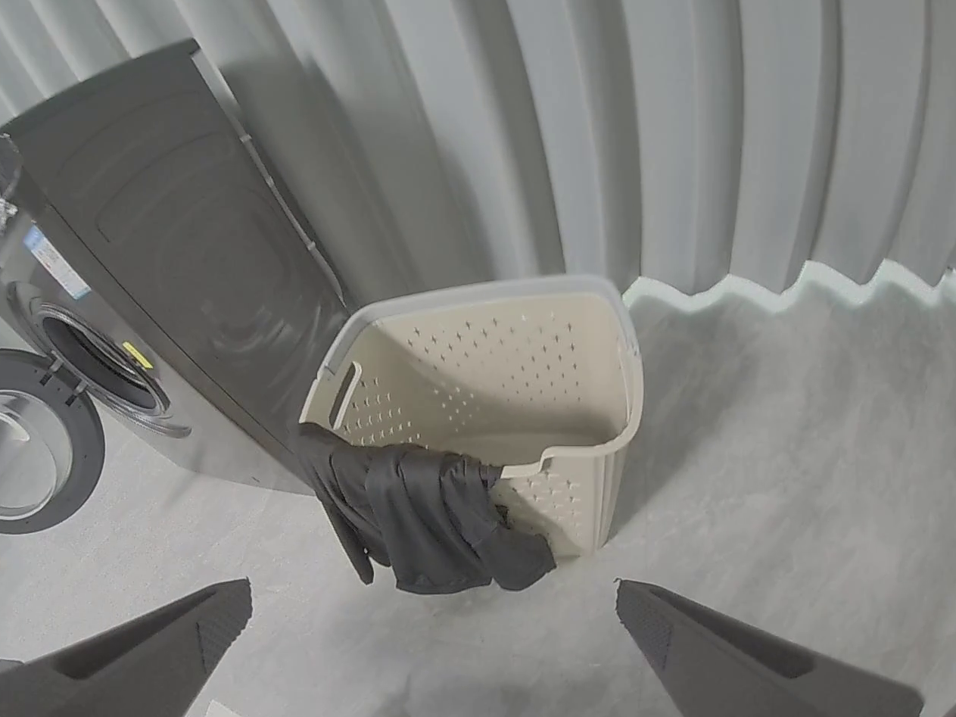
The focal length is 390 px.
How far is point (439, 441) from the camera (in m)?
0.773
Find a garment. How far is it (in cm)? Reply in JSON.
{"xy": [425, 510], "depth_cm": 40.2}
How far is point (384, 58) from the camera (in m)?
0.606
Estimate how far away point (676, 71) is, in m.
0.470
